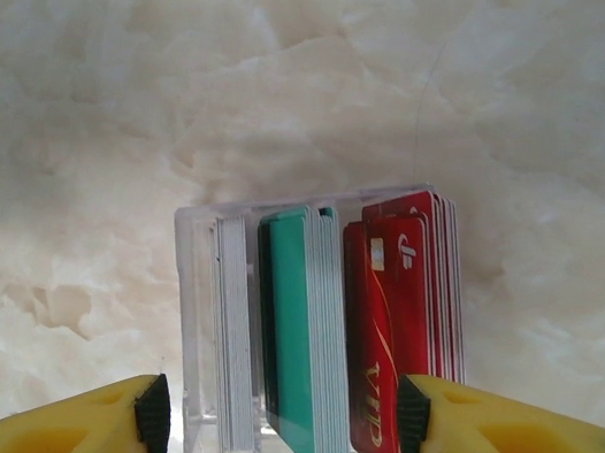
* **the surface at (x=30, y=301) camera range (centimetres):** 25.0
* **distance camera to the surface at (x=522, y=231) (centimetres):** 19.5
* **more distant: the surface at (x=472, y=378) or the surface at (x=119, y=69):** surface at (x=119, y=69)
